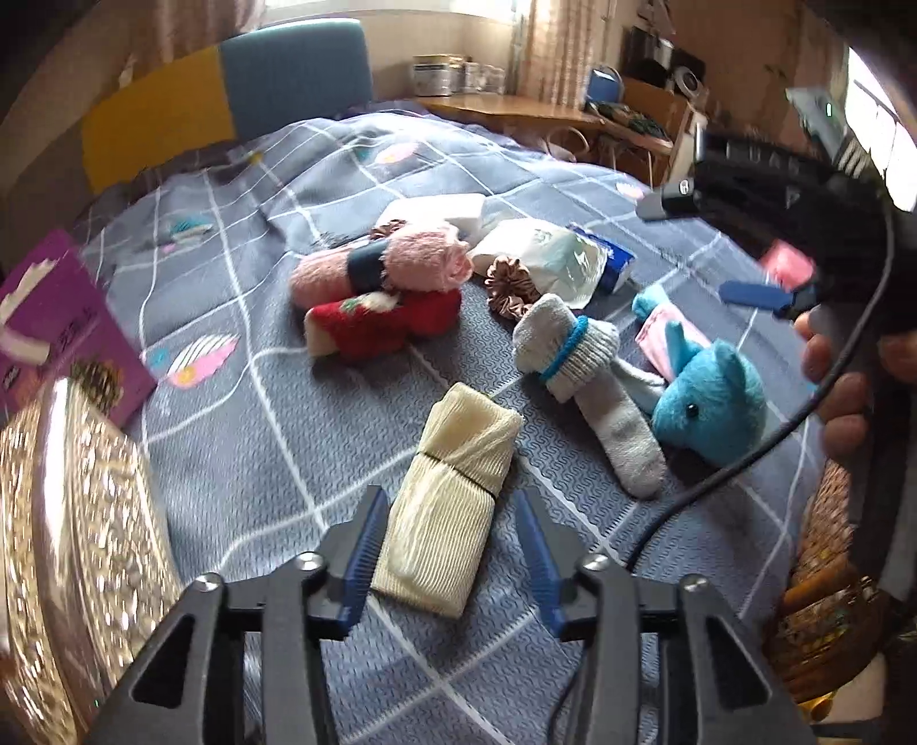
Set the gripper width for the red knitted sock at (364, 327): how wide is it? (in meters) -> Approximately 0.039m.
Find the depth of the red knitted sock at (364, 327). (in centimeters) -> Around 20.3cm.
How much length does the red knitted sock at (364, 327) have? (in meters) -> close to 0.104m
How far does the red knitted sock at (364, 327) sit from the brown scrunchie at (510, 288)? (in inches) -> Roughly 4.3in.
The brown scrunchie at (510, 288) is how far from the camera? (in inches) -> I'd say 9.5in.
